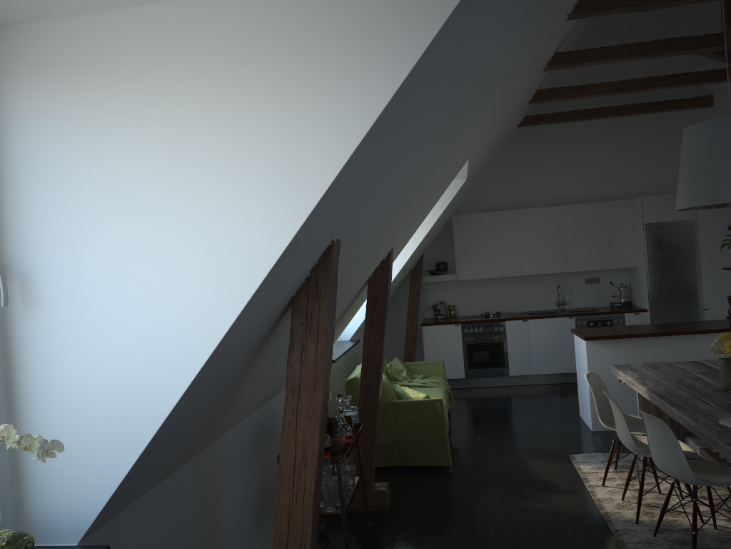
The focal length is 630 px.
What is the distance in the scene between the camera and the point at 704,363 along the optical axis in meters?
5.01

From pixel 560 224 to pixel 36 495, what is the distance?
7.64 metres

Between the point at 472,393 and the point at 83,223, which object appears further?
the point at 472,393

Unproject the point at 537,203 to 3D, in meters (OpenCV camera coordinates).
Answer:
(2.46, -1.01, 9.05)

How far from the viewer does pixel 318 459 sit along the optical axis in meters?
2.45

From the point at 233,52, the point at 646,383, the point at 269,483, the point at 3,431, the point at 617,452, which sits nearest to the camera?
the point at 3,431

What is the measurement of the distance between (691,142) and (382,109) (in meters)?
2.87

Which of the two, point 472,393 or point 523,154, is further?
point 523,154

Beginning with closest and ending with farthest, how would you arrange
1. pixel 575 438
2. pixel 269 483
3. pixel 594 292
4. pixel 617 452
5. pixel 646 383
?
pixel 269 483, pixel 646 383, pixel 617 452, pixel 575 438, pixel 594 292

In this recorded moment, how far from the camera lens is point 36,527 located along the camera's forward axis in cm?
200

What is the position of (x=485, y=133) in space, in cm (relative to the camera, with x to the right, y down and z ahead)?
(98, -115, 517)

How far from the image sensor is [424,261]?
930 cm

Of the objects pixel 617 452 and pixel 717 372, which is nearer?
pixel 717 372

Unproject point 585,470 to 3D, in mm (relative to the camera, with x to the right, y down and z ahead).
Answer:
(1731, 1545, 4991)

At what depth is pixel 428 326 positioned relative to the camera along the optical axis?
8.56 meters

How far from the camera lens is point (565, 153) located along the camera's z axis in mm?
8977

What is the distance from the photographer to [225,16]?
1.88 meters

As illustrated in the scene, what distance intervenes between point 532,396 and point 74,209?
6.73 metres

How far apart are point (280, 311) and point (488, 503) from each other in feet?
9.29

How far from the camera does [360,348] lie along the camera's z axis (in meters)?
7.67

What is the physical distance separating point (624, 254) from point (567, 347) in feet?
4.86

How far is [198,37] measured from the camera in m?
1.89

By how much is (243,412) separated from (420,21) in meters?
2.27
